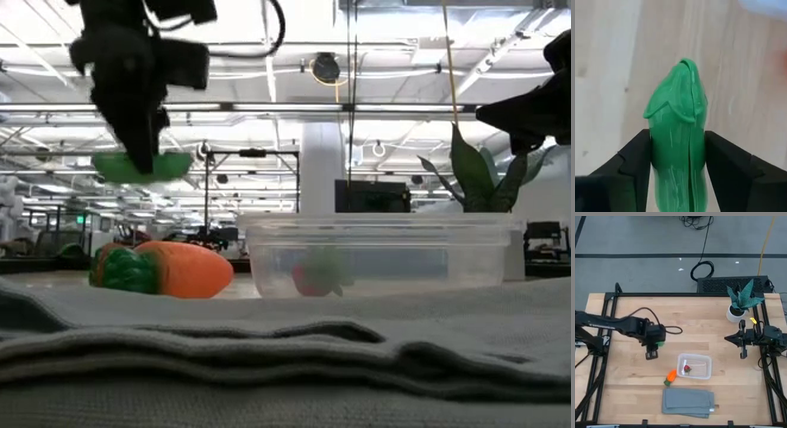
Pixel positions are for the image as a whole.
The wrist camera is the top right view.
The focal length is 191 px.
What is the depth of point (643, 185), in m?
0.073
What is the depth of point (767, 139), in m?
0.213
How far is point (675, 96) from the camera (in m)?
0.090
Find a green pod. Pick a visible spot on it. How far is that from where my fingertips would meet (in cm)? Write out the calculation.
Where the fingertips would meet: at (681, 141), depth ≈ 11.0 cm
Green pod: at (676, 127), depth ≈ 8.8 cm
Forward = object depth - fingertip depth = 8.8 - 11.0 = -2.2 cm
Right of the fingertips ≈ -0.4 cm
Down from the fingertips ≈ -1.0 cm
Distance = √(forward² + right² + down²) = √((-2.2)² + (-0.4)² + (-1.0)²) = 2.4 cm
